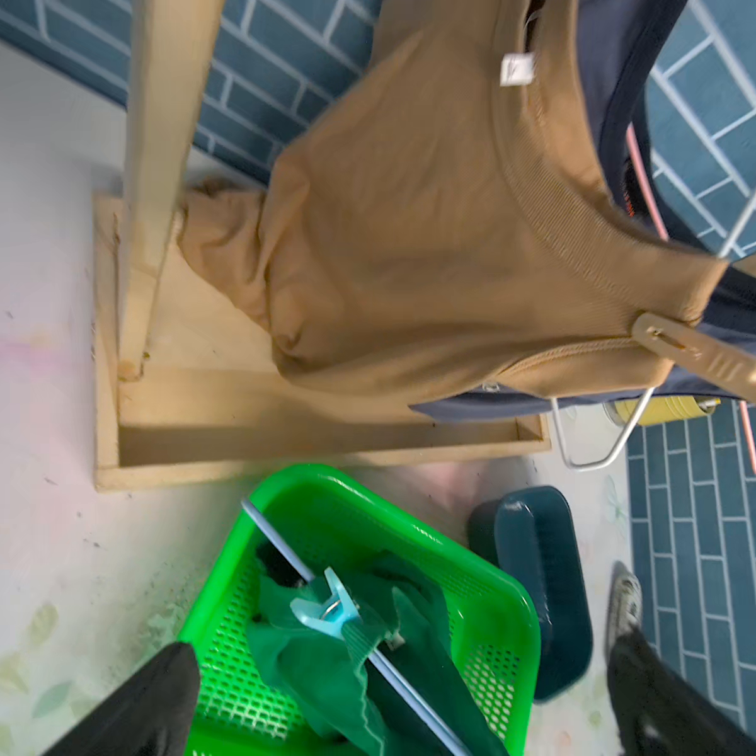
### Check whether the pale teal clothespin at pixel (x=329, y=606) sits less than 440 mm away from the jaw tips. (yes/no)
Yes.

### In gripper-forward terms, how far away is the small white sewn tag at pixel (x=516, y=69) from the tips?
That'd be 216 mm.

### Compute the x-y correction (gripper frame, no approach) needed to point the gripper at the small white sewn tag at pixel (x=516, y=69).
The in-plane displacement from the gripper axis to the small white sewn tag at pixel (x=516, y=69) amounts to 63 mm to the right and 136 mm up.

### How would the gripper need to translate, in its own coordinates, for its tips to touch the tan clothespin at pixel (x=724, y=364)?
The move is 134 mm to the right, 23 mm up and 101 mm forward.

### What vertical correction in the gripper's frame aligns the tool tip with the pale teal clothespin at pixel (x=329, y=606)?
For the arm to point straight at the pale teal clothespin at pixel (x=329, y=606), its up/down shift in the gripper frame is 163 mm down.

